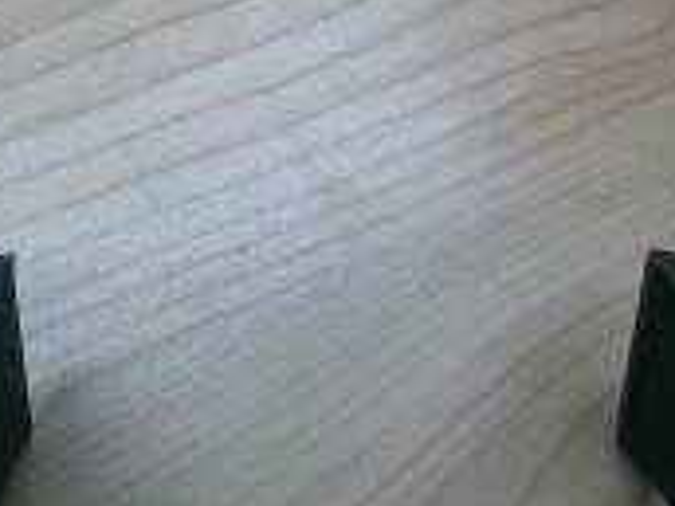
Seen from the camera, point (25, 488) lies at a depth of 9.5 centimetres.
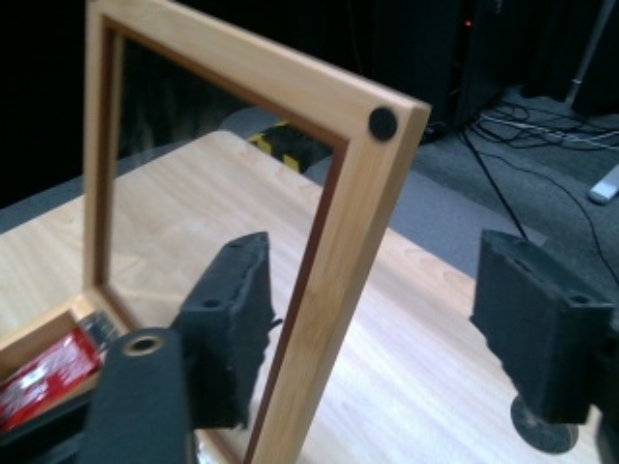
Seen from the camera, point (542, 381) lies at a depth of 7.2 centimetres.
